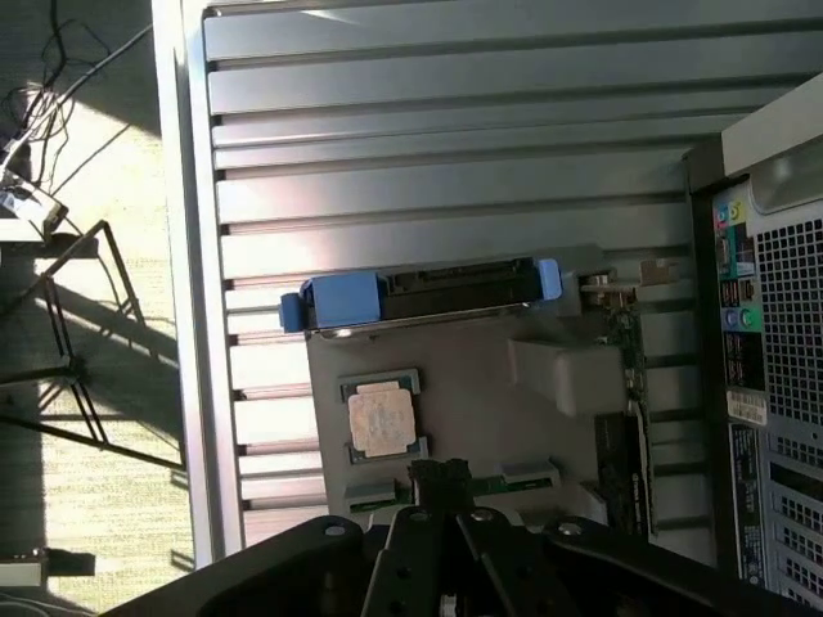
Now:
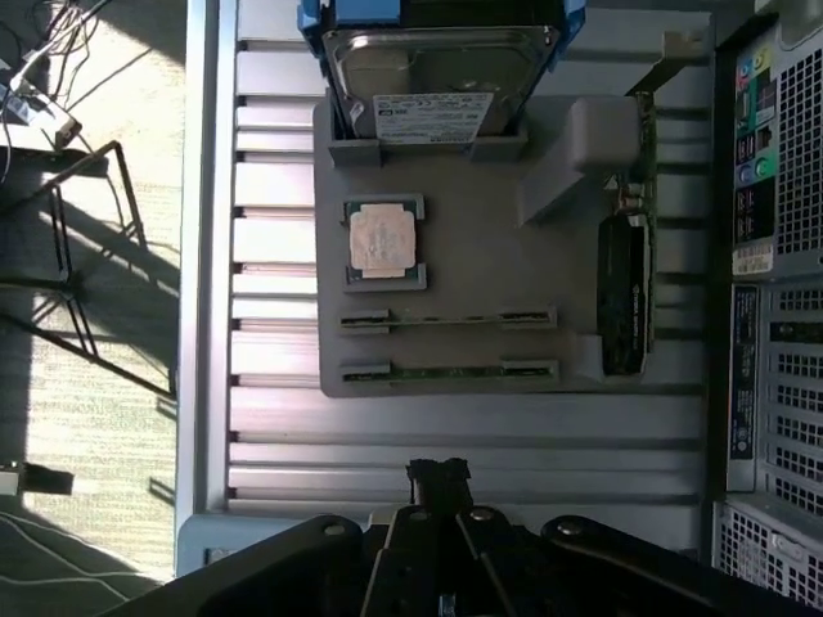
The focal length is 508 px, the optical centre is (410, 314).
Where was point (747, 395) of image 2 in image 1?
[754, 530]
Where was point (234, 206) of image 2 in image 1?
[232, 389]
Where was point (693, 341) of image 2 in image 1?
[695, 475]
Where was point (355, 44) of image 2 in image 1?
[338, 332]
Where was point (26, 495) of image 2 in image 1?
[50, 580]
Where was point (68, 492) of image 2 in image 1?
[92, 573]
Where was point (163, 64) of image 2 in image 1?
[143, 139]
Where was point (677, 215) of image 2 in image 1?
[668, 353]
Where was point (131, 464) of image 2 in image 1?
[151, 539]
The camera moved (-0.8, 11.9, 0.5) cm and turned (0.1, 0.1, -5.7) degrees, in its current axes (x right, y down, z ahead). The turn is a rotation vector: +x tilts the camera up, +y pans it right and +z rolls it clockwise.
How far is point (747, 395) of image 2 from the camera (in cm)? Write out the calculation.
Same point in image 1: (754, 530)
Lens distortion: small
With the camera's turn undone = (754, 530) rotated by (-0.1, -0.1, 5.7) degrees = (730, 564)
Disparity in y = 564 − 395 = 169 px
Pixels from centre = 564 − 314 = 250 px
Depth = (focal length × move down − pixels from centre × move ahead) ÷ disparity = (508 × 11.9 − 250 × 0.5) ÷ 169 = (6045.2 − 125) ÷ 169 = 5920.2 ÷ 169 = 35.0 cm
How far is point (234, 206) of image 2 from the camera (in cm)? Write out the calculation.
Same point in image 1: (232, 389)
Lens distortion: small
With the camera's turn undone = (232, 389) rotated by (-0.1, -0.1, 5.7) degrees = (224, 372)
Disparity in y = 372 − 206 = 166 px
Pixels from centre = 372 − 314 = 58 px
Depth = (focal length × move down − pixels from centre × move ahead) ÷ disparity = (508 × 11.9 − 58 × 0.5) ÷ 166 = (6045.2 − 29) ÷ 166 = 6016.2 ÷ 166 = 36.2 cm
